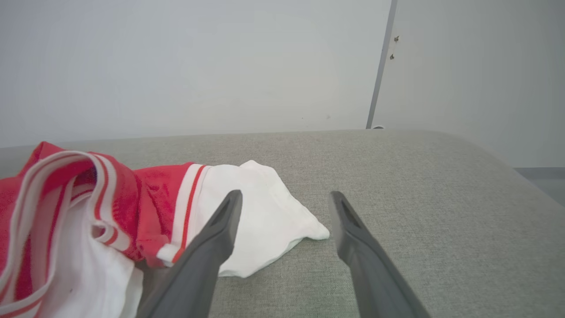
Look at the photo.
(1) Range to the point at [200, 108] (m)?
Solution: That's 0.502 metres.
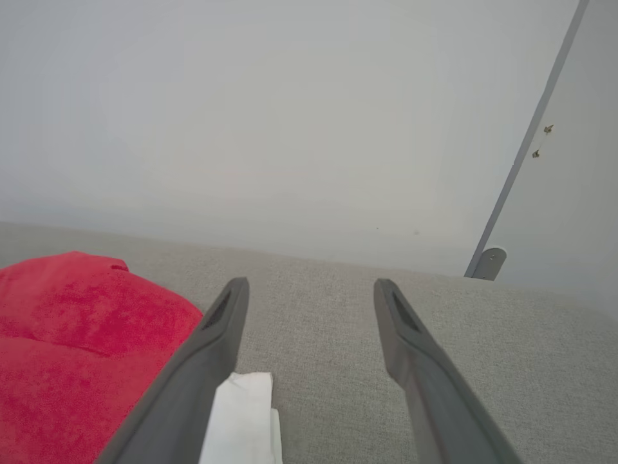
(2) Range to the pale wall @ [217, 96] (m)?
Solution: That's 0.430 metres.
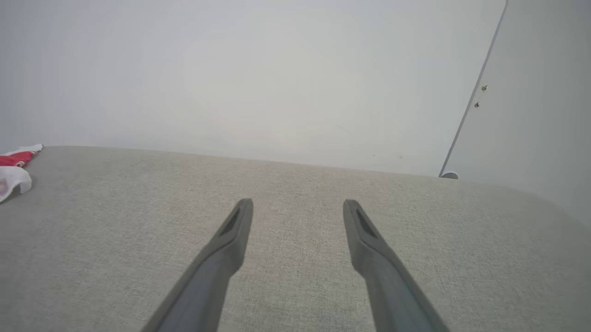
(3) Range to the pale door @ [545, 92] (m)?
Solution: That's 0.456 metres.
